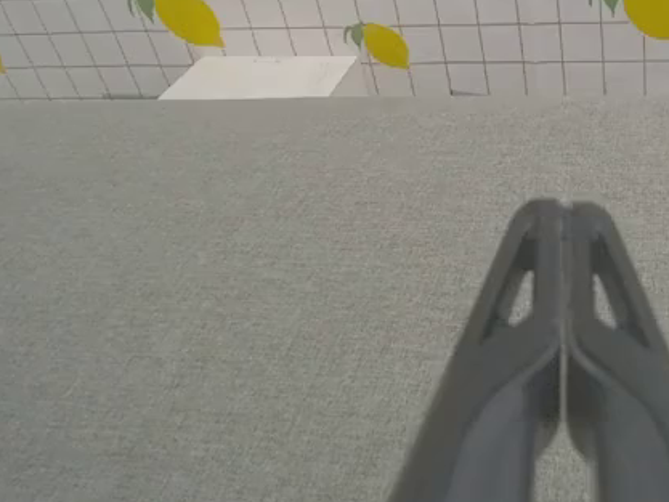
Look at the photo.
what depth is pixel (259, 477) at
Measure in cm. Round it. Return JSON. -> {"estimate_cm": 26}
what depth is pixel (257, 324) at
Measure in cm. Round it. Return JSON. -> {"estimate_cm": 31}
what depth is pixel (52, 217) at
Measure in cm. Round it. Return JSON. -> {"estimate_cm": 41}
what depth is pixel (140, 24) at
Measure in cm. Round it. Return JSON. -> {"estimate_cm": 109}
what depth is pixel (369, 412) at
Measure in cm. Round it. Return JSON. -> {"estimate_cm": 27}
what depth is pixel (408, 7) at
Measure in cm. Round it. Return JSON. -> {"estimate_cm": 93}
